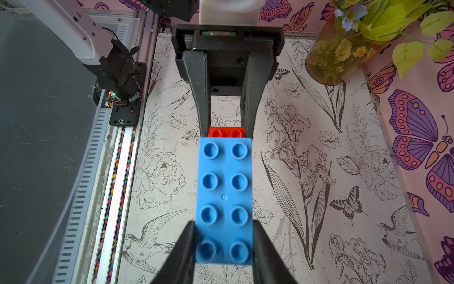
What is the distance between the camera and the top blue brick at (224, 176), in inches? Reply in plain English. The camera is separated from the top blue brick at (224, 176) by 3.5 in.
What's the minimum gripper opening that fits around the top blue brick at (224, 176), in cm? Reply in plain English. The true width of the top blue brick at (224, 176) is 3.0 cm.
